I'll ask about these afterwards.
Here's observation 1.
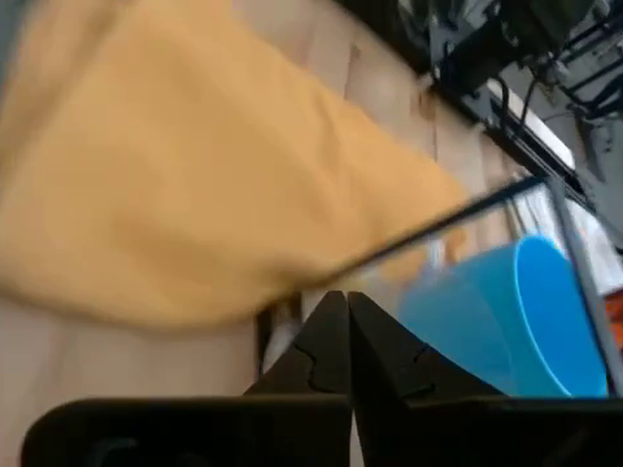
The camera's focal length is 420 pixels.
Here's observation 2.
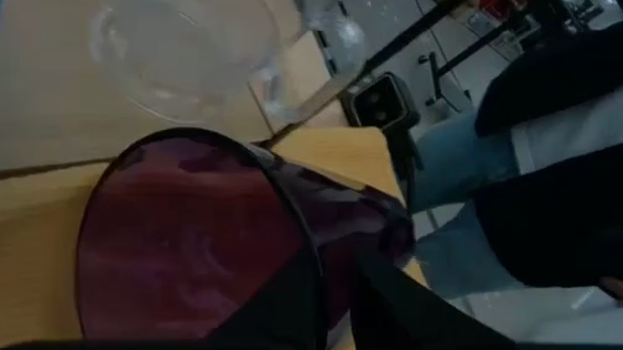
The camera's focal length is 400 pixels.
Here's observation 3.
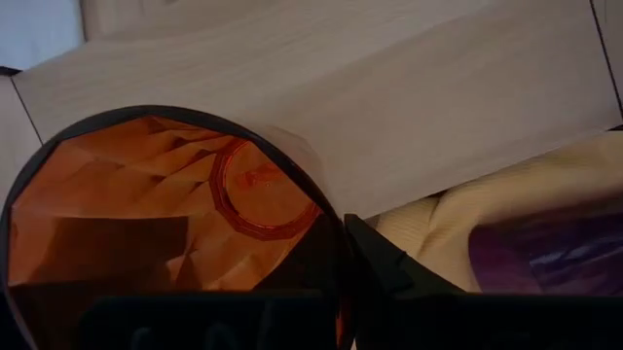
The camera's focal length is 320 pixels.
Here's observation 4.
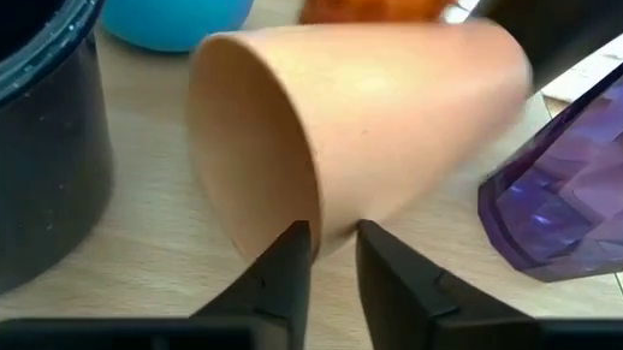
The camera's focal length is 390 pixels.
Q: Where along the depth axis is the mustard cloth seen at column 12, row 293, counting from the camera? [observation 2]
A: Its depth is about 11.4 centimeters.
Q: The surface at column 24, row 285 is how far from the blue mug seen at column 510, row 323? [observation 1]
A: I'd say 21.5 centimeters.
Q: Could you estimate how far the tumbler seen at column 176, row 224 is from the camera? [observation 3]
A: That's 13.6 centimeters.
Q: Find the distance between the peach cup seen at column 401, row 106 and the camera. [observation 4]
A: Approximately 11.4 centimeters.
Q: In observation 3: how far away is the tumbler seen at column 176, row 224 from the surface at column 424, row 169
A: ~17.8 centimeters
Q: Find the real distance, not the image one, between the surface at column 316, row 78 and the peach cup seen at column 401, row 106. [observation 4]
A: Approximately 2.9 centimeters.
